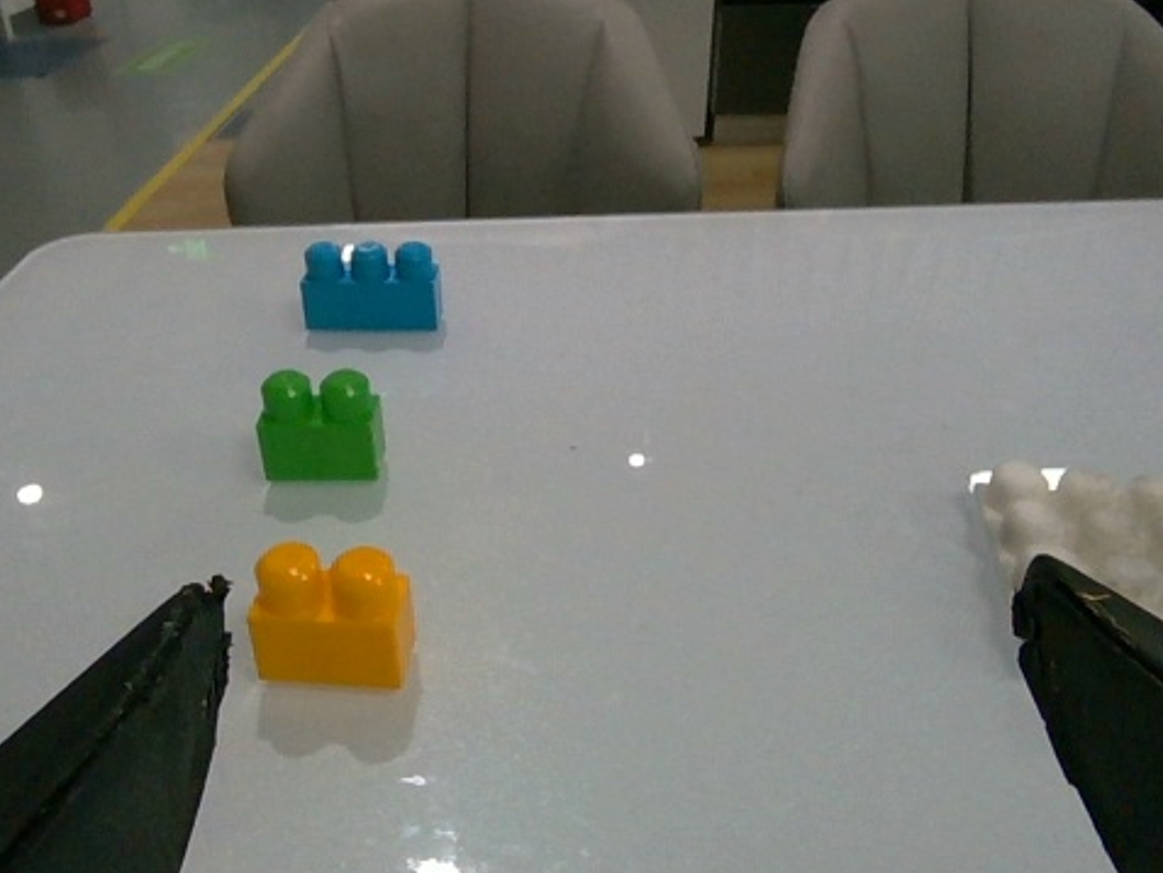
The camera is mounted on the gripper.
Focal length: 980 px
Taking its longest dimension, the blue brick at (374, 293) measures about 10.1 cm.
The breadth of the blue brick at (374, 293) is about 6.4 cm.
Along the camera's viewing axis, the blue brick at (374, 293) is 69.6 cm out.
